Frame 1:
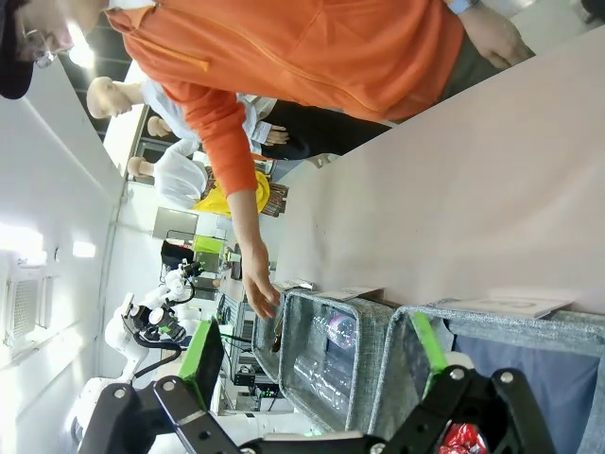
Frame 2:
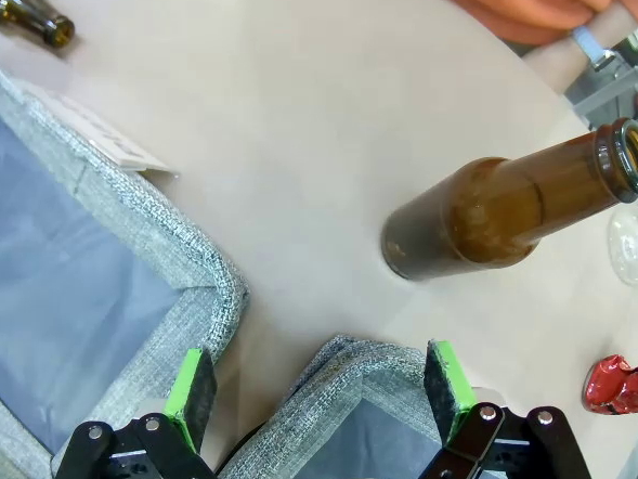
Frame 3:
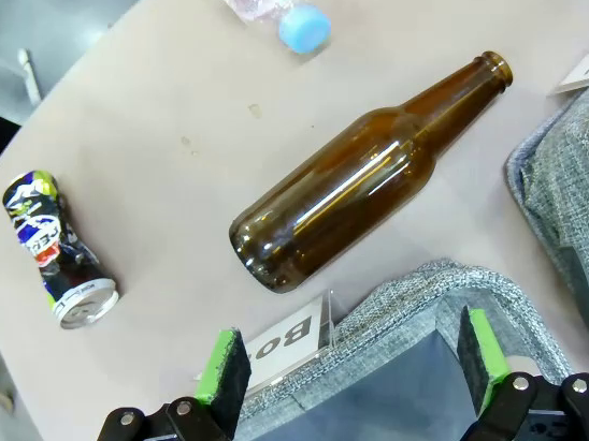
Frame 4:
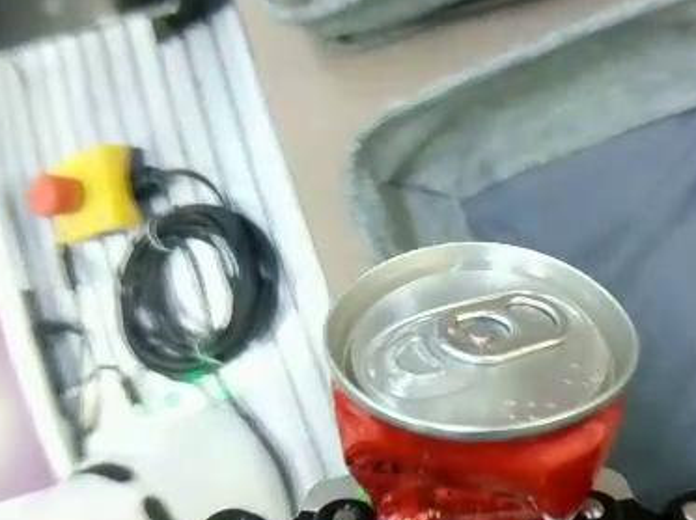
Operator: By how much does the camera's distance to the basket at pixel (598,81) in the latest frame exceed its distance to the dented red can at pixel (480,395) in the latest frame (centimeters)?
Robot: by 21.2 cm
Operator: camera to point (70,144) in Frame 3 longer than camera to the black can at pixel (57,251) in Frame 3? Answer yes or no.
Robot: Yes
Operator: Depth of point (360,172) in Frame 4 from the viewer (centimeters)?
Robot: Its depth is about 30.5 cm.
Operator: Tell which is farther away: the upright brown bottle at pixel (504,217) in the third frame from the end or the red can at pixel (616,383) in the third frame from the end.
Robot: The red can is more distant.
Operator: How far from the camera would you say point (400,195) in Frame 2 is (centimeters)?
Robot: I'd estimate 28.5 cm.
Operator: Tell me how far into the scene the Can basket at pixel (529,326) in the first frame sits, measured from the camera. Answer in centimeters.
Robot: 22.5 cm or so.
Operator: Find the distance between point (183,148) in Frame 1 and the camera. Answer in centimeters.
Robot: Estimated at 236.2 cm.
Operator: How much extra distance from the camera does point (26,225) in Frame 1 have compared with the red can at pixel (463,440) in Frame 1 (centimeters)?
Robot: It's 180.7 cm deeper.
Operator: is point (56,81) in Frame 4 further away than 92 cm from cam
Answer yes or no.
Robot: No
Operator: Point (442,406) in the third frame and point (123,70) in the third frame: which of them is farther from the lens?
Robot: Point (123,70) in the third frame, it's more distant.
